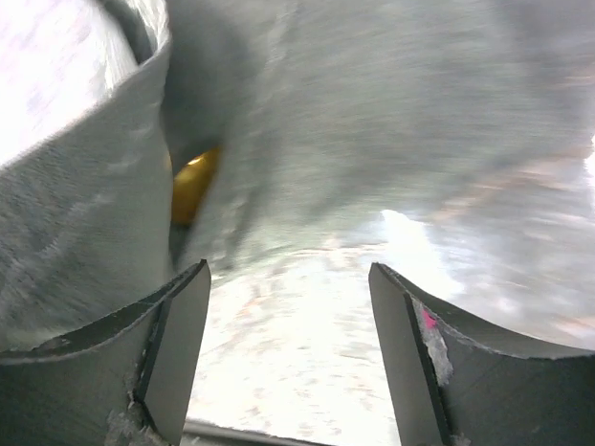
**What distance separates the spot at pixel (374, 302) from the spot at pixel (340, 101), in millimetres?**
107 mm

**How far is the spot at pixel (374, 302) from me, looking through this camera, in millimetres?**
145 mm

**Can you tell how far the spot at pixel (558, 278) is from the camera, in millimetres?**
162 mm

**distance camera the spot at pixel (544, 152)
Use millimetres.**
153 mm

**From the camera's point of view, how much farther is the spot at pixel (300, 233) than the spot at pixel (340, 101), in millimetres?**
36 mm

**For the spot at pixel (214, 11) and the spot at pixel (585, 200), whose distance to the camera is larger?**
the spot at pixel (214, 11)

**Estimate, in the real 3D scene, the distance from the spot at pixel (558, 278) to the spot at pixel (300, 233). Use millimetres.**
132 mm

